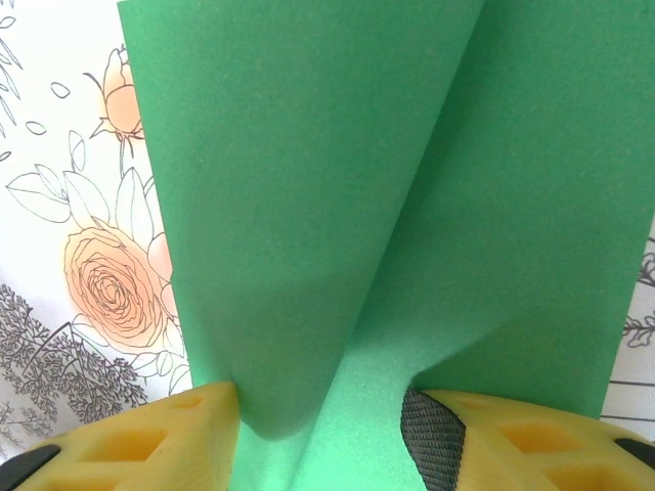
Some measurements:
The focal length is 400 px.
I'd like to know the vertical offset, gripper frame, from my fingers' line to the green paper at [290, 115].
Approximately 6.3 cm up.
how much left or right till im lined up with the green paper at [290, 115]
It comes to 0.8 cm to the left.
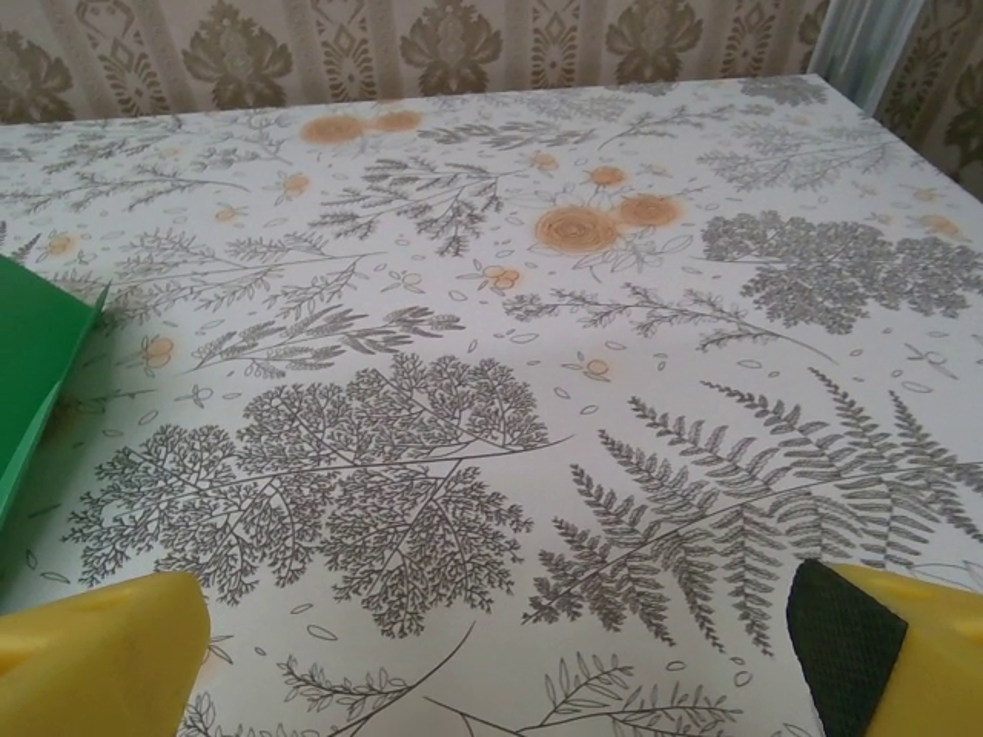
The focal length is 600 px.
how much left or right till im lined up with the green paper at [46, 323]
It comes to 16.6 cm to the left.
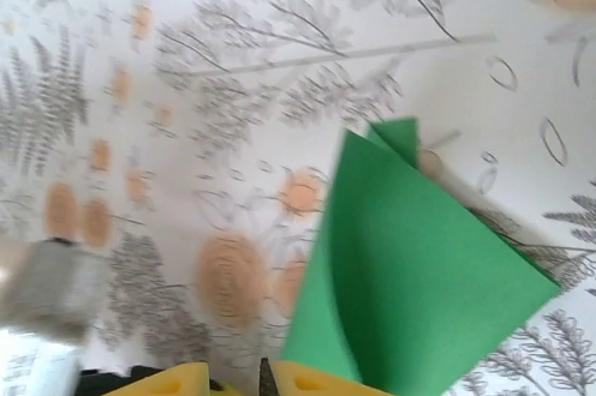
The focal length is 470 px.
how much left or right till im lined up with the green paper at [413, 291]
It comes to 5.8 cm to the right.
